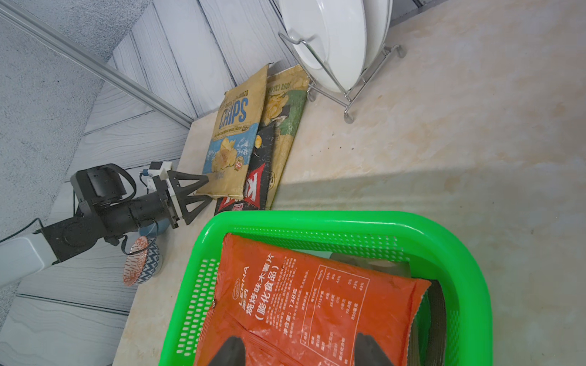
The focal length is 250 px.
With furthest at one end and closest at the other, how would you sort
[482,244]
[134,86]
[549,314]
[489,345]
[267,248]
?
[134,86] → [267,248] → [482,244] → [549,314] → [489,345]

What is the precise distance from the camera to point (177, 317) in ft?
1.166

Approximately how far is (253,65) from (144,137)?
0.419m

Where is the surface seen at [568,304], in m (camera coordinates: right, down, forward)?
(0.220, 0.090, 0.187)

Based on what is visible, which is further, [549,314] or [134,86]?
[134,86]

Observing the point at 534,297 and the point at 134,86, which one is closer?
the point at 534,297

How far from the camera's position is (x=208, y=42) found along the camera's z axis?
57.1 centimetres

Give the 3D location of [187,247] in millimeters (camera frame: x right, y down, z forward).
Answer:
(-250, 143, 587)

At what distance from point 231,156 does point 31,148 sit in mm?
488

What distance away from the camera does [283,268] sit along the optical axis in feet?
0.911

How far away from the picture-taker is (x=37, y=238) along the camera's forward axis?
0.393 meters

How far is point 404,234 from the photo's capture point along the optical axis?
20.1cm

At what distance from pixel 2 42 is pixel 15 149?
0.706 feet

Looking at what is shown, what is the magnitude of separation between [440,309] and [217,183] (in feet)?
1.493

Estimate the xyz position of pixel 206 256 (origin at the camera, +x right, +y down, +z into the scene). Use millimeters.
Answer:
(-134, 108, 385)

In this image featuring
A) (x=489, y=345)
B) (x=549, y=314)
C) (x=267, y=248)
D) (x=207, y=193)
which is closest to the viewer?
(x=489, y=345)

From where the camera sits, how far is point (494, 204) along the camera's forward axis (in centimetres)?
24.3

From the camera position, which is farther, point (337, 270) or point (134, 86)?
point (134, 86)

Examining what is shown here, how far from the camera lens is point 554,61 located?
0.840 feet

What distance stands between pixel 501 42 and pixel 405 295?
1.002 feet

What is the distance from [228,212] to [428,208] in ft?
0.875

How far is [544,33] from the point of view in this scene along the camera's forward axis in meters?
0.273

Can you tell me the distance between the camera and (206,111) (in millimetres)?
793
